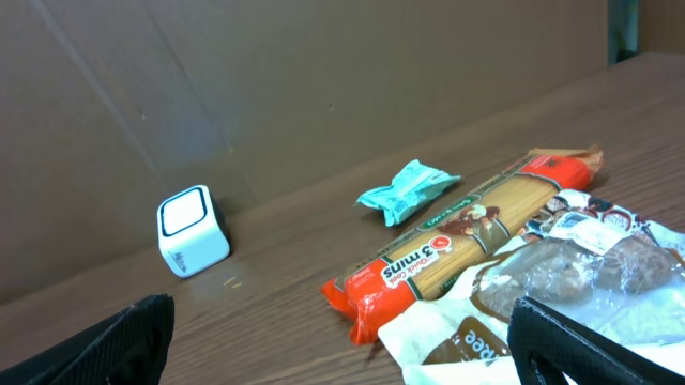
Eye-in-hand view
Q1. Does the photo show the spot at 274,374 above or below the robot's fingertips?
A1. The spot at 274,374 appears below the robot's fingertips in the photo.

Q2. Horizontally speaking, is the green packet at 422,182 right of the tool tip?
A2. yes

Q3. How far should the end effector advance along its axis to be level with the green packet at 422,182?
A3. Around 34.6 cm forward.

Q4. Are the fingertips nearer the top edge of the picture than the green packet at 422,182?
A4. No.

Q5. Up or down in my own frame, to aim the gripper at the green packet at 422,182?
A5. Move the gripper down.

